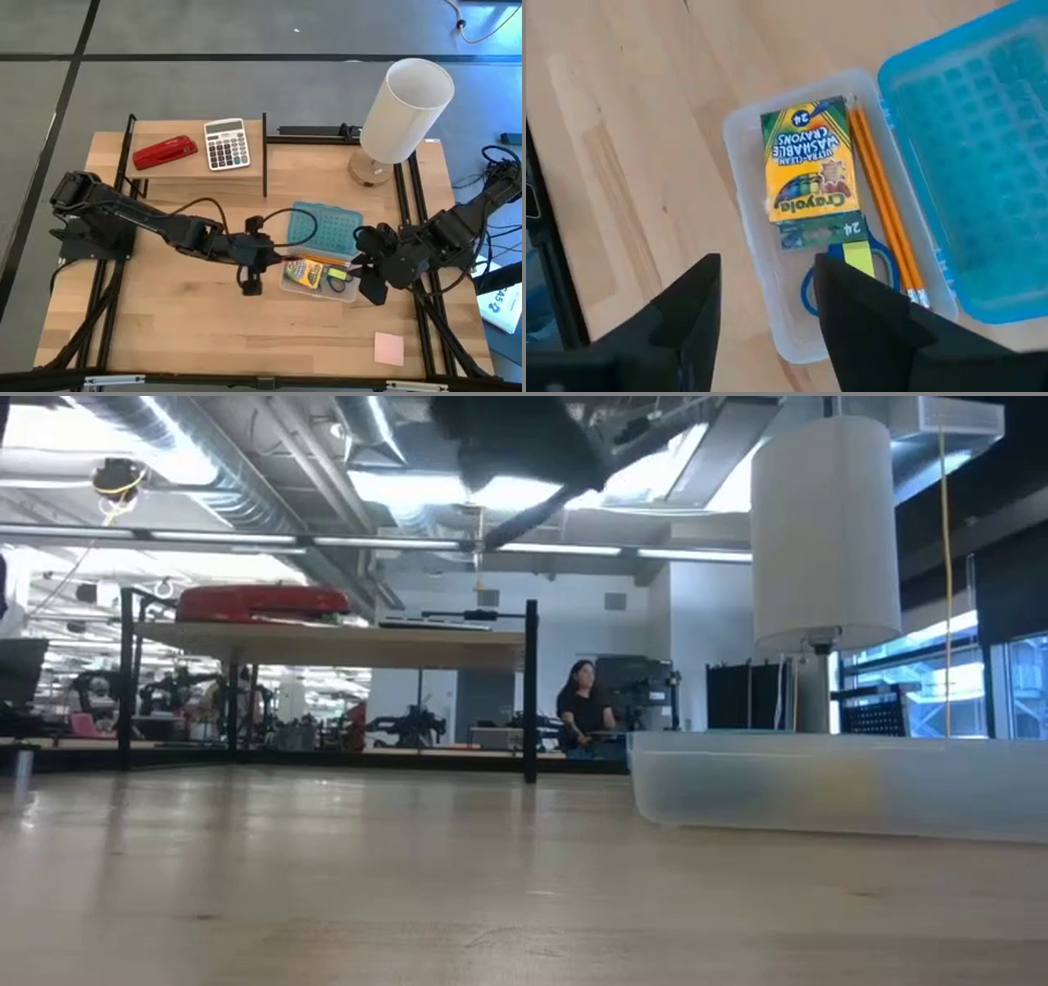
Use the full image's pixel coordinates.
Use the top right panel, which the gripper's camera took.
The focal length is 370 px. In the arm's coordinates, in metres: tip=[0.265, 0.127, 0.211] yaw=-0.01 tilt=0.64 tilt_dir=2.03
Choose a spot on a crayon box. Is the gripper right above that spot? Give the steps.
Crayon box: at (810, 156)
Going straight down, the gripper lands at: (828, 280)
Offset right in the picture ≈ -0.006 m
Offset up in the picture ≈ 0.099 m
Picture right, in the arm's axes = (cos(yaw), sin(yaw)) = (cos(-0.01), sin(-0.01)) = (1.000, -0.010)
Picture up, in the arm's axes = (-sin(yaw), cos(yaw)) = (0.010, 1.000)
Move = offset right × picture right + offset up × picture up = -0.006 × (1.000, -0.010) + 0.099 × (0.010, 1.000) = (-0.005, 0.099) m
New position = tip + move = (0.265, 0.127) + (-0.005, 0.099) = (0.260, 0.226) m
Length of the move = √((-0.005)² + 0.099²) = 0.099 m
Lined up (within 0.02 m)? 0.099 ≥ 0.02, so no
